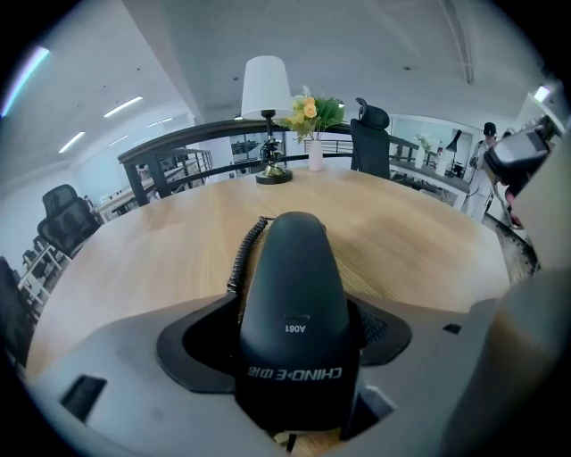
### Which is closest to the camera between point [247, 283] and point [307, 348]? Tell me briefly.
Comparing point [247, 283] with point [307, 348], the nearer to the camera is point [307, 348].

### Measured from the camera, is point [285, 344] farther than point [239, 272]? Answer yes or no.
no

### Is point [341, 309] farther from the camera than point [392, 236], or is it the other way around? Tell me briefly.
Between point [341, 309] and point [392, 236], the greater distance from the camera belongs to point [392, 236].

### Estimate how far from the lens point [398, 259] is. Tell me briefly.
The z-distance from the camera to point [398, 259] is 14.1 cm.

